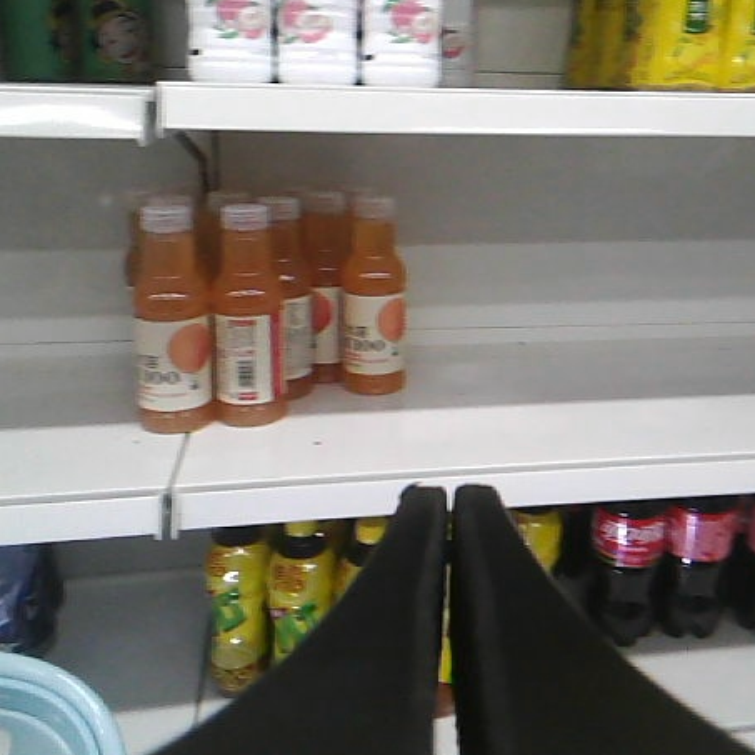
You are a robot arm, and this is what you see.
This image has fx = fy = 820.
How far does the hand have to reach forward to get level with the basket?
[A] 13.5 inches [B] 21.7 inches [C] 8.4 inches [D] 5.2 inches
D
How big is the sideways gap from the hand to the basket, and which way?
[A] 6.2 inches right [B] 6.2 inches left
B
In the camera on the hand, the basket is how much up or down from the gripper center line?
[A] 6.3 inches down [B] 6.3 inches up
A
